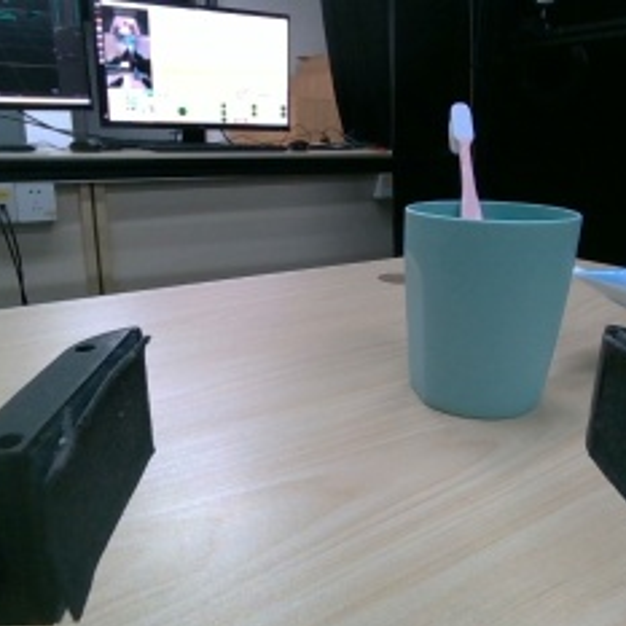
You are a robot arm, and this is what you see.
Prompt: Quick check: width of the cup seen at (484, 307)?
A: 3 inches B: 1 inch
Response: A

